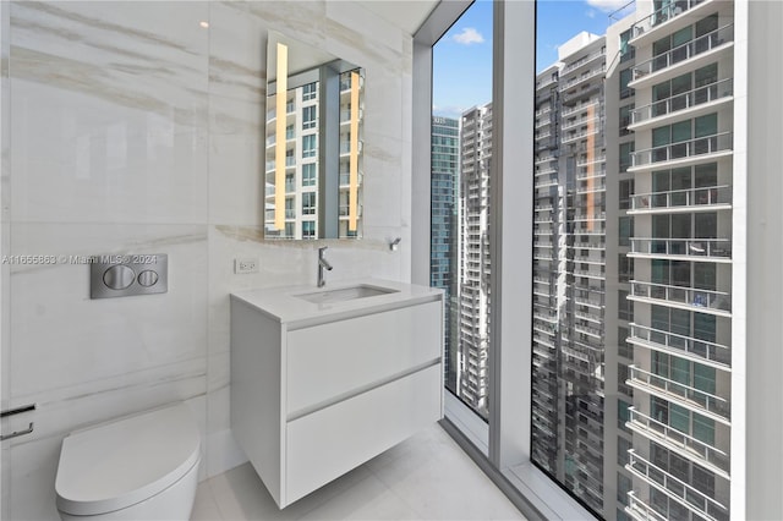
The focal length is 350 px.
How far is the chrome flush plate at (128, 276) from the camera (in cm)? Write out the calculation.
Edges: (89, 277), (168, 274)
True size ≈ 30.8 cm
Size in pixels = √((168 − 89)² + (277 − 274)²) = 79 px
Depth = focal length × true size ÷ size in pixels = 350 × 30.8 ÷ 79 = 136.5 cm
